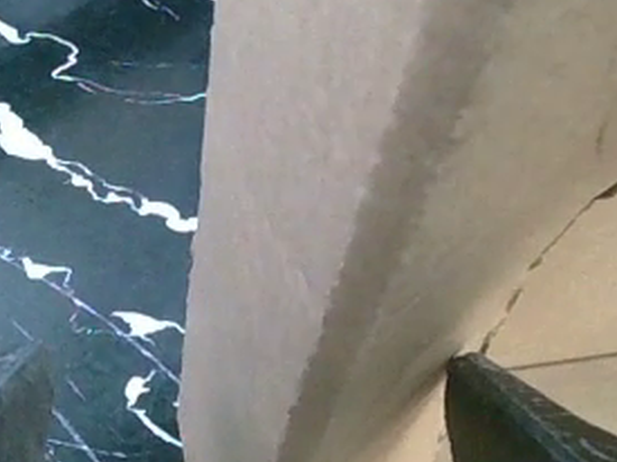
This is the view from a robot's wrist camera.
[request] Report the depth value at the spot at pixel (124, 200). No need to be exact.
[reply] It's 26 cm away.
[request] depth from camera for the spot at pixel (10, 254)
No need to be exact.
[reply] It's roughly 24 cm from the lens.
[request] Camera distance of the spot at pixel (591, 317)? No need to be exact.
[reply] 23 cm from the camera.
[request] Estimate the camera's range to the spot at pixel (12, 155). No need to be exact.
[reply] I'd estimate 27 cm.
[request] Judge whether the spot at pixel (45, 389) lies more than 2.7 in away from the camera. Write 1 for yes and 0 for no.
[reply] 1
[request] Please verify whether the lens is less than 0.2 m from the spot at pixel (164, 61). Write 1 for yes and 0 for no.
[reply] 0
